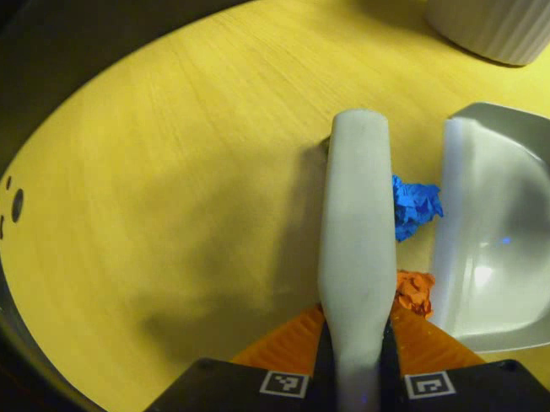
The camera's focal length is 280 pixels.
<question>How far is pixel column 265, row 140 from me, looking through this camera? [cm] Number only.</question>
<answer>21.3</answer>
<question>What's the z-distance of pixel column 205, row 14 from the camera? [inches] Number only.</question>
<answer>11.9</answer>
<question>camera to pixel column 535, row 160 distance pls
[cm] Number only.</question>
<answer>15.5</answer>
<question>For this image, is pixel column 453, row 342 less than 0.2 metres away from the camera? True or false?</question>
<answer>True.</answer>
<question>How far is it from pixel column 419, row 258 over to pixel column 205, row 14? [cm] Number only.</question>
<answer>44.8</answer>
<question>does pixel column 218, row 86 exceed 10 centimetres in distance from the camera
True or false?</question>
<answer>True.</answer>
